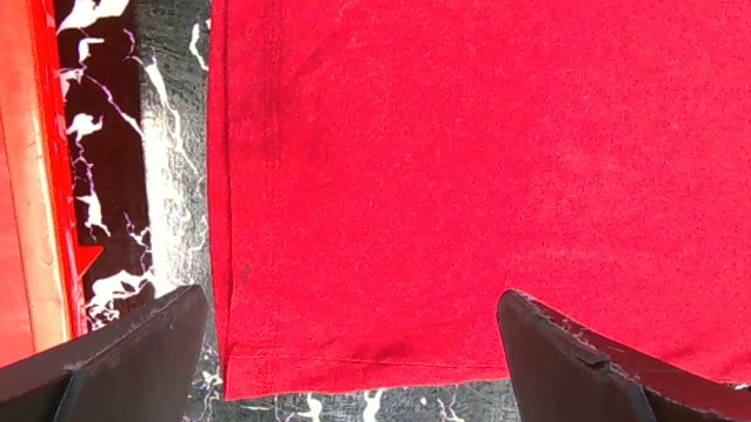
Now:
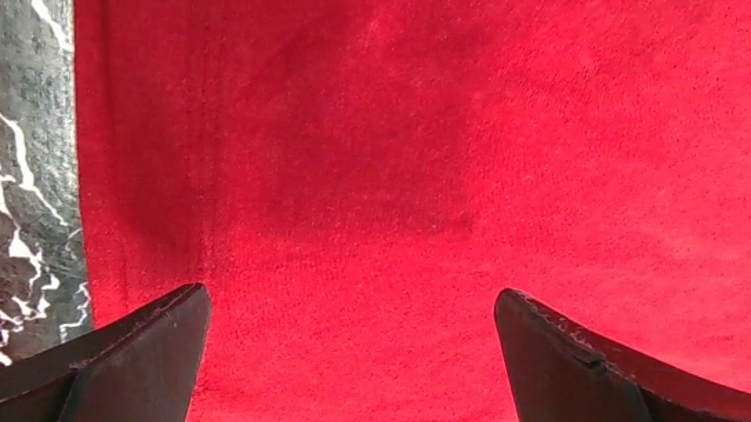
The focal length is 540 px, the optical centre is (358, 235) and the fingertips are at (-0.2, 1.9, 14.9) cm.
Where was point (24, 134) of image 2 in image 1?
[180, 117]
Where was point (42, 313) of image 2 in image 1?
[178, 240]
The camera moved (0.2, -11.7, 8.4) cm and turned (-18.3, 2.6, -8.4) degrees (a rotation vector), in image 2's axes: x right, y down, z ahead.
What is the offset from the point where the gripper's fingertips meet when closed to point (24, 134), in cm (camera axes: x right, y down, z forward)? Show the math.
Same point in image 1: (180, 117)
Lens distortion: small
Without the rotation = (180, 117) rotated by (18.3, -2.6, 8.4) degrees = (160, -121)
Shift in y = -121 − 134 = -255 px
Pixels from centre = -121 − 235 = -356 px
Depth = (focal length × move down − pixels from centre × move ahead) ÷ shift = (540 × (-11.7) − (-356) × 8.4) ÷ (-255) = (-6318 − (-2990.4)) ÷ (-255) = -3327.6 ÷ (-255) = 13.0 cm
Right of the camera = (x − centre x) × depth ÷ focal length = (24 − 358) × 13.0 ÷ 540 = -8.0 cm
Down from the camera = (y − centre y) × depth ÷ focal length = (134 − 235) × 13.0 ÷ 540 = -2.4 cm
From the fingertips = (right, down, depth) − fingertips = (-8.0, -2.4, 13.0) − (-0.2, 1.9, 14.9) = (-7.8, -4.3, -1.9) cm
Between the fingers? no
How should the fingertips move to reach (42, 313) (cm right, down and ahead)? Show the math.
Same point in image 1: (178, 240)
Lens distortion: small
Without the rotation = (178, 240) rotated by (18.3, -2.6, 8.4) degrees = (153, 30)
Shift in y = 30 − 313 = -283 px
Pixels from centre = 30 − 235 = -205 px
Depth = (focal length × move down − pixels from centre × move ahead) ÷ shift = (540 × (-11.7) − (-205) × 8.4) ÷ (-283) = (-6318 − (-1722)) ÷ (-283) = -4596 ÷ (-283) = 16.2 cm
Right of the camera ≈ -9.6 cm
Down from the camera ≈ 2.4 cm
From the fingertips = (right, down, depth) − fingertips = (-9.6, 2.4, 16.2) − (-0.2, 1.9, 14.9) = (-9.4, 0.5, 1.3) cm
Between the fingers? no
